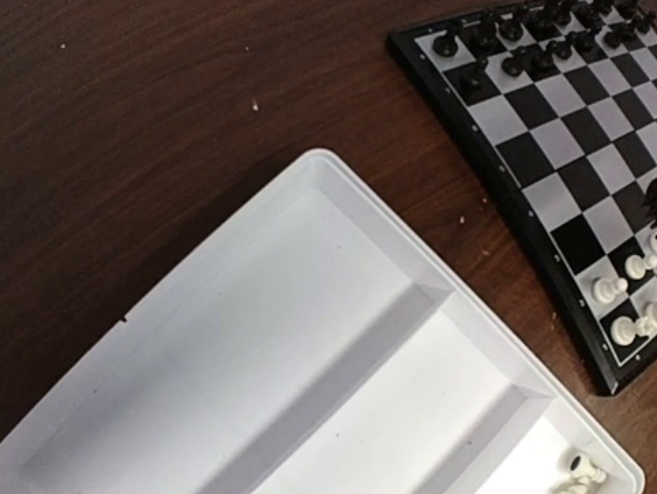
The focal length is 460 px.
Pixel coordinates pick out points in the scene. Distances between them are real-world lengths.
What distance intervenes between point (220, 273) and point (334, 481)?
13.1 centimetres

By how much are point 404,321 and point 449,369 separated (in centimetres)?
3.7

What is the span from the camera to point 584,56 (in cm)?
30.8

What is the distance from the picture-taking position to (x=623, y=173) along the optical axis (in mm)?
277

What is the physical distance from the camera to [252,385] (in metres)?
0.24

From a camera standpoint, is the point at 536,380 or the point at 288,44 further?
the point at 288,44

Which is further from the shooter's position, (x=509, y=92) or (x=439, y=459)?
(x=509, y=92)

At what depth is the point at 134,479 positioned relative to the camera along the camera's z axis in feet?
0.71

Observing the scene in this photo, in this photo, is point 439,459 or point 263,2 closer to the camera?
point 439,459

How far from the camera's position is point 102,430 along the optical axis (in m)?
0.23

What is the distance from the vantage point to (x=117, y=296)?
0.25 m

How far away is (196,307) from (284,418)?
7.8 cm

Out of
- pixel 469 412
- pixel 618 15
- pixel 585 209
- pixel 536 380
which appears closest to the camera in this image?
pixel 536 380

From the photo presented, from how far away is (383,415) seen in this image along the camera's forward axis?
0.773 ft

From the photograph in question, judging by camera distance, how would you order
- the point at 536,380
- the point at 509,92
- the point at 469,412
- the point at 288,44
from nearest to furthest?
the point at 536,380 < the point at 469,412 < the point at 509,92 < the point at 288,44

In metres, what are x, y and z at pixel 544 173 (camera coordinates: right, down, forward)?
(0.138, -0.049, 0.272)

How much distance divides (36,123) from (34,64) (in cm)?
6.2

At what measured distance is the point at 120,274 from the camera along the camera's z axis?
0.836ft

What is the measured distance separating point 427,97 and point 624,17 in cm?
24.1

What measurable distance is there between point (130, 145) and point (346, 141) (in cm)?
14.2

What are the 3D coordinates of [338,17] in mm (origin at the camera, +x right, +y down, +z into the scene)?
(6, -175, 321)

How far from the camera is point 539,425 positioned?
9.32 inches

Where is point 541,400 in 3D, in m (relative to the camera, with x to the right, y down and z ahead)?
(0.119, 0.084, 0.227)
